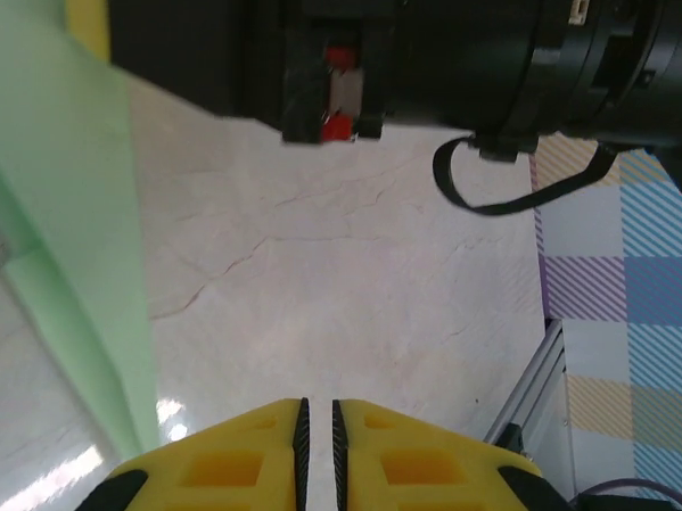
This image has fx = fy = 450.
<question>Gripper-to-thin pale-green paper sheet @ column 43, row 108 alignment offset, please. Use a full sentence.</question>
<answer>To face the thin pale-green paper sheet @ column 43, row 108 head-on, the hand should translate 8.4 centimeters to the left and 5.2 centimeters up.</answer>
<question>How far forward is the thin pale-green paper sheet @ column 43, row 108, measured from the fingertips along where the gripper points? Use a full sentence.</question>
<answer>The fingertips would come level with the thin pale-green paper sheet @ column 43, row 108 after a forward move of 7.3 centimeters.</answer>
